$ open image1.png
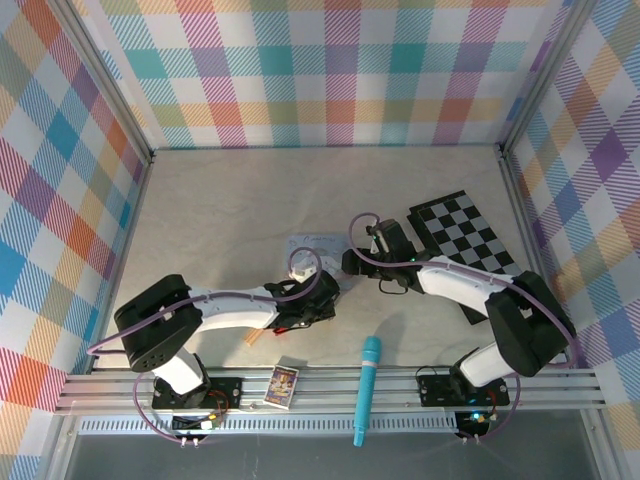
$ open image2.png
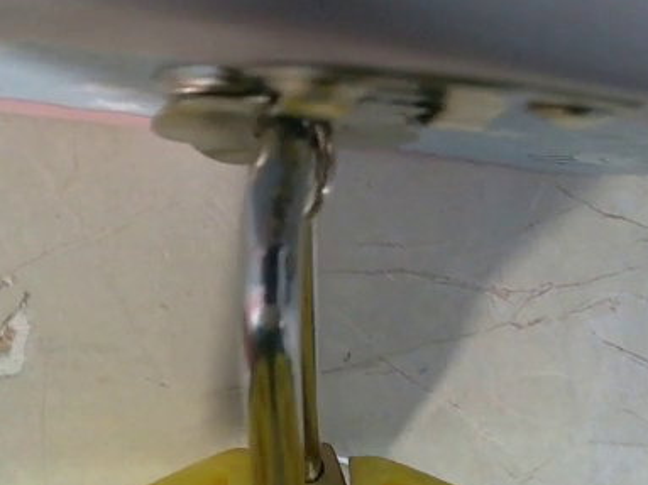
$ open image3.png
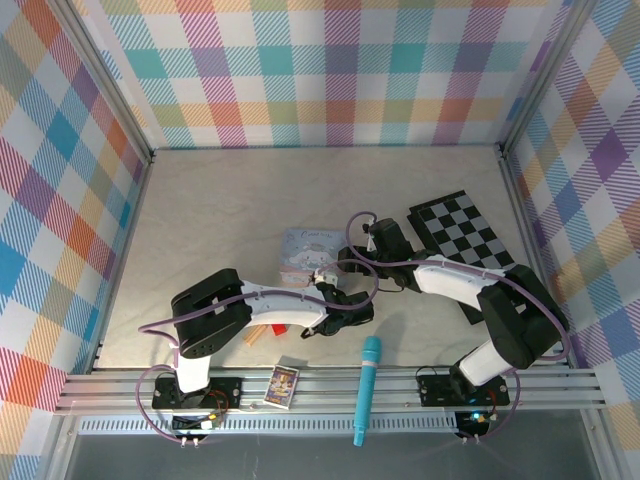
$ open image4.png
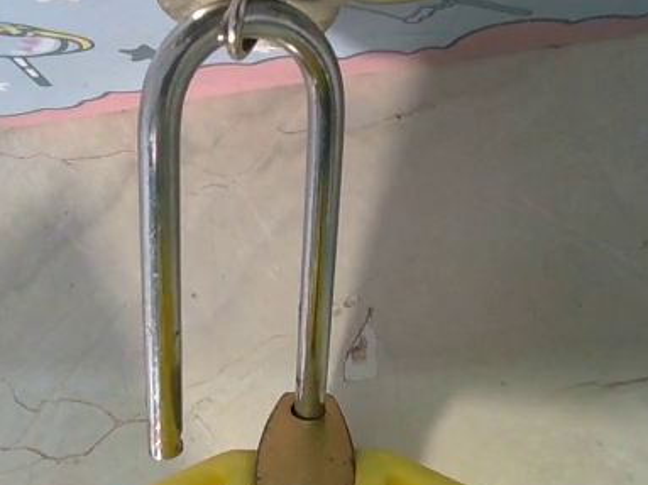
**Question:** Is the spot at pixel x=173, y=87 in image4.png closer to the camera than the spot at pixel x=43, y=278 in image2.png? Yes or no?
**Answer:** yes

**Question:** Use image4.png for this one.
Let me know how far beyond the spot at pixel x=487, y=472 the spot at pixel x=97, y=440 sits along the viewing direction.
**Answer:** around 2.3 centimetres

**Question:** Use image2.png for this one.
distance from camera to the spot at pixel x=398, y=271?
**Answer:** around 11.0 centimetres

